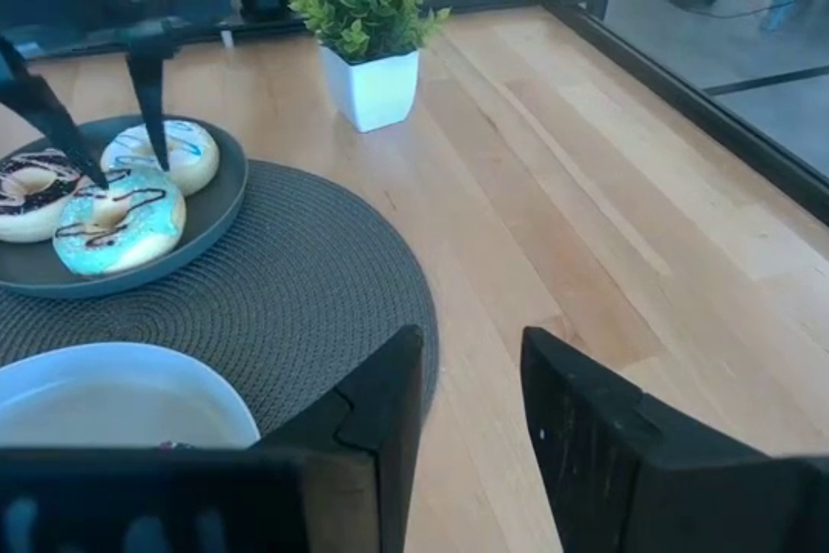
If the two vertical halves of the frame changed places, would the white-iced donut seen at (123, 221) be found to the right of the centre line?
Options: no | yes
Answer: yes
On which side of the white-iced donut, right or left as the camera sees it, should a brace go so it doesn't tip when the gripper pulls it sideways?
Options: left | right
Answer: right
